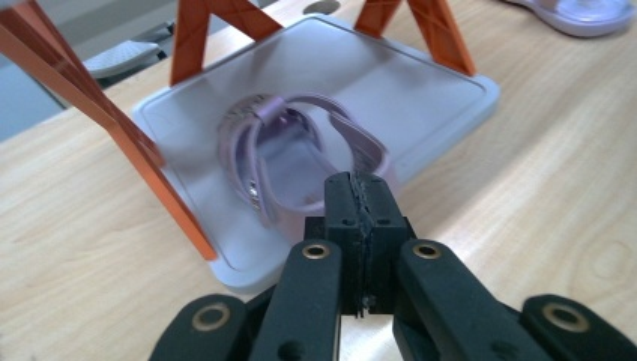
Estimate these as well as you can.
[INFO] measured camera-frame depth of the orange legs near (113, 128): 172 millimetres
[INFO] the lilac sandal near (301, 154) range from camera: 219 millimetres
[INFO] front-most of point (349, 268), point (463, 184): point (349, 268)
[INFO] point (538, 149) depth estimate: 214 millimetres
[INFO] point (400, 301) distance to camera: 74 millimetres
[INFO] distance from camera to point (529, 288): 162 millimetres
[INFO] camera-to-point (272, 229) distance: 205 millimetres
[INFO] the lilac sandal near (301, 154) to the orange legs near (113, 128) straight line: 109 millimetres
